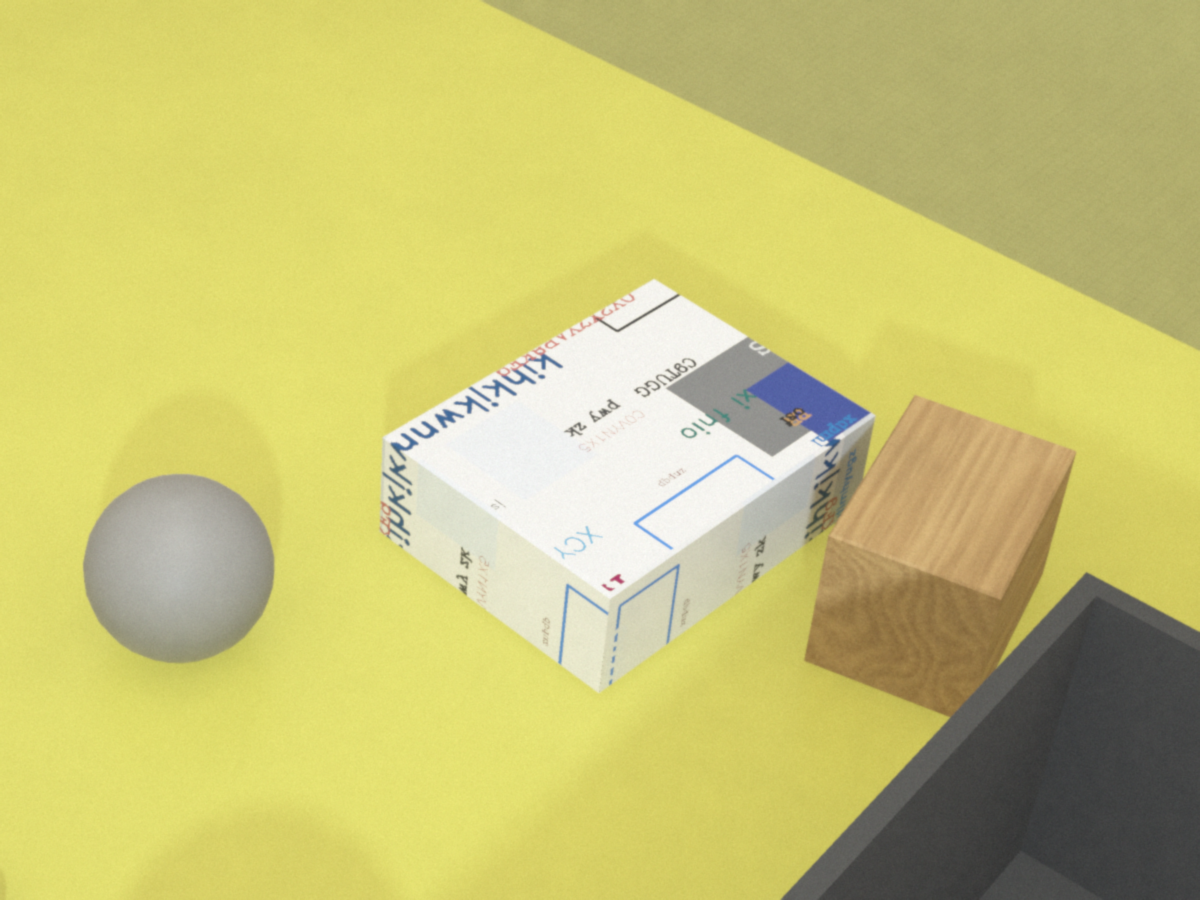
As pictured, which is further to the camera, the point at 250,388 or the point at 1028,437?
the point at 250,388

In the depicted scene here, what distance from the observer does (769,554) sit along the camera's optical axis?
0.55 meters

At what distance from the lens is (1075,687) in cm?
46.2

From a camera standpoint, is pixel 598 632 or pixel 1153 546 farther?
pixel 1153 546

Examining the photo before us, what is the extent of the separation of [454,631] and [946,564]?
109mm

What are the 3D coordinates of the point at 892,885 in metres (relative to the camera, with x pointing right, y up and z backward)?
(0.051, -0.076, -0.422)

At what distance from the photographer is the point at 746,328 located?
62.5cm

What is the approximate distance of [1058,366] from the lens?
624mm

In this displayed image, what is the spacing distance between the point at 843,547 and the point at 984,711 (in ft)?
0.30

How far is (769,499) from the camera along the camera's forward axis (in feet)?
1.76

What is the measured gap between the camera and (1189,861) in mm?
466

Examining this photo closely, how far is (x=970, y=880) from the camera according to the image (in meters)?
0.47

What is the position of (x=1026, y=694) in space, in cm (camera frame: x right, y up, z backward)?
(7.7, -4.4, -43.8)

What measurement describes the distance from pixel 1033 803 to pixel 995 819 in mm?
23

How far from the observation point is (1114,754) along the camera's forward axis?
46.4 centimetres

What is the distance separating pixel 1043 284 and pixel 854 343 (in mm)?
62

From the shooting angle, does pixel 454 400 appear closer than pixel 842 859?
No

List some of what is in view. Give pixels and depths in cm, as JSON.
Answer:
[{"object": "ball", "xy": [178, 568], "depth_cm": 49.2}, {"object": "box", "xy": [622, 479], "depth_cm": 53.0}]
